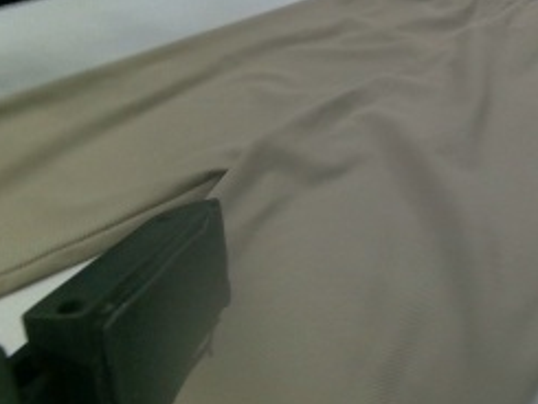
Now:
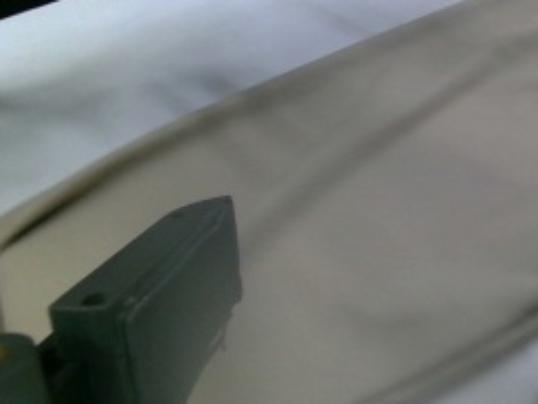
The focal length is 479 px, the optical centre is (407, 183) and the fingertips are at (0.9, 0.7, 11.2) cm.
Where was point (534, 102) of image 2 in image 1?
[241, 86]
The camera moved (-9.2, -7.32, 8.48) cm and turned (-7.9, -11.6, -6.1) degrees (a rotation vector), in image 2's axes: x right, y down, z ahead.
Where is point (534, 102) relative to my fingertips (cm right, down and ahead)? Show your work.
Match in image 1: (241, 86)
Lens distortion: small
Without the rotation = (241, 86) rotated by (7.9, 11.6, 6.1) degrees = (354, 9)
Disparity in x = 354 − 534 = -180 px
Pixels from centre = 354 − 407 = -53 px
Depth = (focal length × move right − pixels from centre × move ahead) ÷ disparity = (479 × (-9.2) − (-53) × 8.48) ÷ (-180) = (-4406.8 − (-449.44)) ÷ (-180) = -3957.36 ÷ (-180) = 22.0 cm
Right of the camera = (x − centre x) × depth ÷ focal length = (534 − 407) × 22.0 ÷ 479 = 5.8 cm
Down from the camera = (y − centre y) × depth ÷ focal length = (102 − 183) × 22.0 ÷ 479 = -3.7 cm
From the fingertips = (right, down, depth) − fingertips = (5.8, -3.7, 22.0) − (0.9, 0.7, 11.2) = (4.9, -4.4, 10.8) cm
Is that point where the fingertips would close? no
